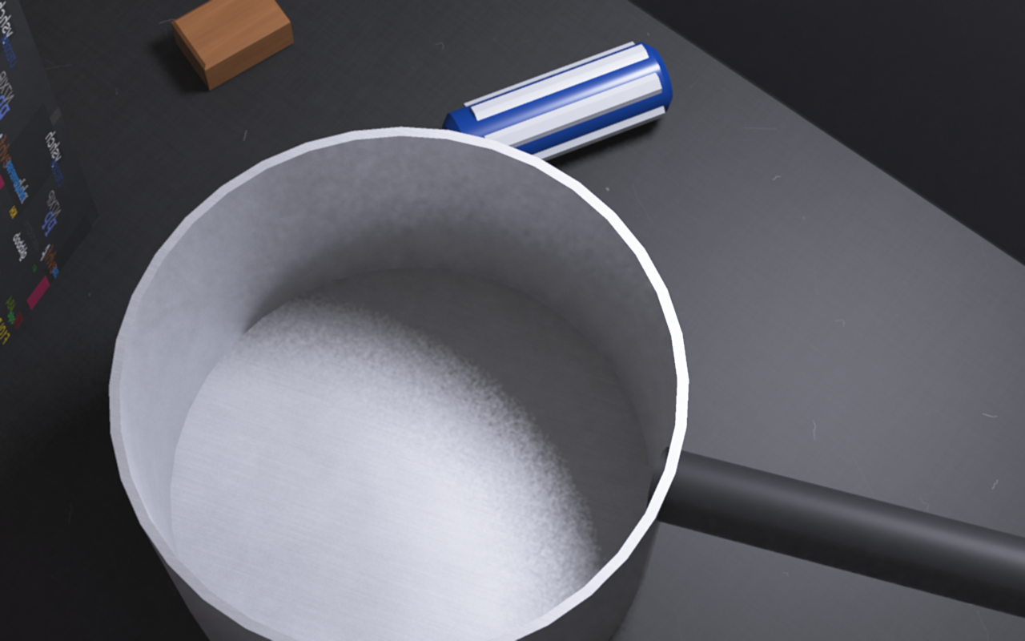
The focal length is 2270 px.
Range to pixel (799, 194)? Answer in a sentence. The z-distance from the camera to pixel (799, 194) is 79.7 cm.
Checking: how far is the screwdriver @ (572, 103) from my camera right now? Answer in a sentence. In this image, the depth of the screwdriver @ (572, 103) is roughly 78.1 cm.
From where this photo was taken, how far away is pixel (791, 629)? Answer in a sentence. As far as I can tell, pixel (791, 629) is 73.4 cm from the camera.
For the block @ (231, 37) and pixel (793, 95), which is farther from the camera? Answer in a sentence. From the camera's viewpoint, the farther of the block @ (231, 37) and pixel (793, 95) is pixel (793, 95).
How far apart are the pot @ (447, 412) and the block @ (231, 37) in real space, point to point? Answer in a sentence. A straight line from the pot @ (447, 412) to the block @ (231, 37) would be 15.8 cm long.
